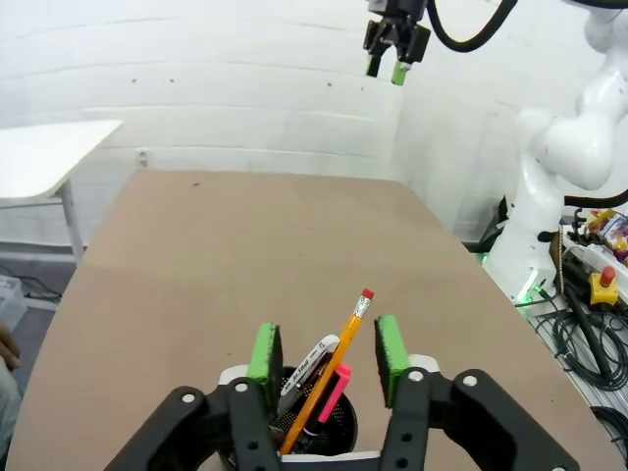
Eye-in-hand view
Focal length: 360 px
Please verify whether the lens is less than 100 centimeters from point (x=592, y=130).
yes

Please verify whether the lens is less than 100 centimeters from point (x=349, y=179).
yes

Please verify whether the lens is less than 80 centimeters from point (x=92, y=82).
no

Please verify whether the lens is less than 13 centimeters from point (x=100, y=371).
no

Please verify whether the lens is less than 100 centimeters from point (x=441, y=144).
no

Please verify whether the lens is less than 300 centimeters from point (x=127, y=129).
yes

